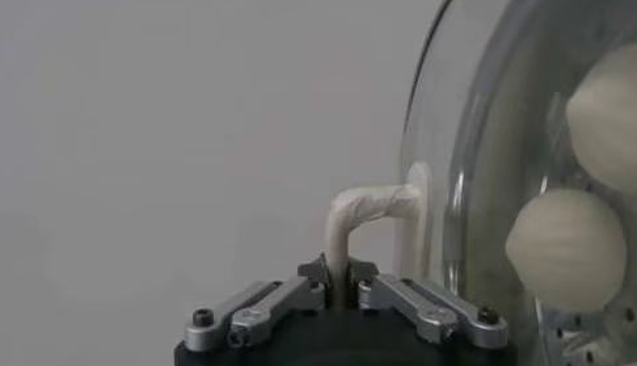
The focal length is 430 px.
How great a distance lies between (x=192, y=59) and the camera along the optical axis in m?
0.455

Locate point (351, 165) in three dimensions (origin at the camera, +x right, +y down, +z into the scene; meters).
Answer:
(0.036, -0.019, 0.472)

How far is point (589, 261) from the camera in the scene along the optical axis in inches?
9.62

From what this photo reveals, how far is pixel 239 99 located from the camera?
0.460 m

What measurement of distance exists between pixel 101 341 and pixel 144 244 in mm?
124

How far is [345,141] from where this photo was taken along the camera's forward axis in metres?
0.469

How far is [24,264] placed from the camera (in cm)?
47.7

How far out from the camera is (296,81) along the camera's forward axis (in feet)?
1.512

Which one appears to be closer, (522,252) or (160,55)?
(522,252)

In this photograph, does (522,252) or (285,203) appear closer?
(522,252)

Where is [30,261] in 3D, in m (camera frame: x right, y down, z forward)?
(-0.323, 0.088, 0.477)

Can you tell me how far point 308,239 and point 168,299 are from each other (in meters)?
0.169

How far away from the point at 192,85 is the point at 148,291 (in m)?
0.231

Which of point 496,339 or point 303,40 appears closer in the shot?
point 496,339

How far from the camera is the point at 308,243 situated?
0.476m

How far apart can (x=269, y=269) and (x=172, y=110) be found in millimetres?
201

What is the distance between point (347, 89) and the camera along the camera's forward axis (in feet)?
1.523
